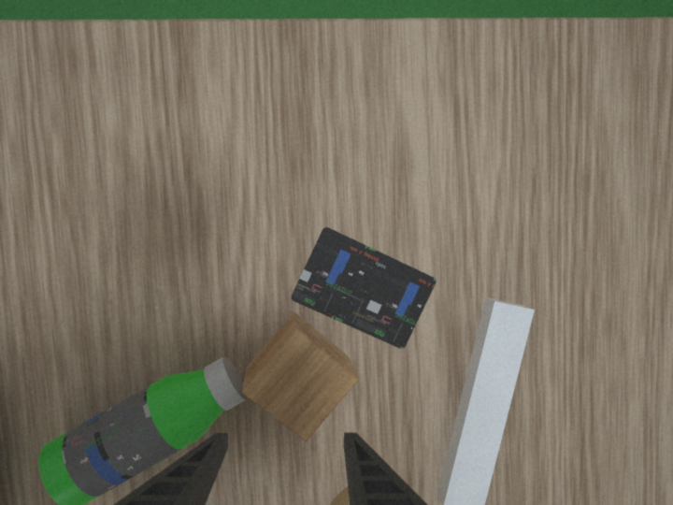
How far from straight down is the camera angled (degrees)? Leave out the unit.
8
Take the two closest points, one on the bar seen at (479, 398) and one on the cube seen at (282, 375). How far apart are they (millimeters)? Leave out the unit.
85
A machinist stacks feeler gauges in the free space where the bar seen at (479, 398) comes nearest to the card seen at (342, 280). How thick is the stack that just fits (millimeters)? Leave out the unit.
38
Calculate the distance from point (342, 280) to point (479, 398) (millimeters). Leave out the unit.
122
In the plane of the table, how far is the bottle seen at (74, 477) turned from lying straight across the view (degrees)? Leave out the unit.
29
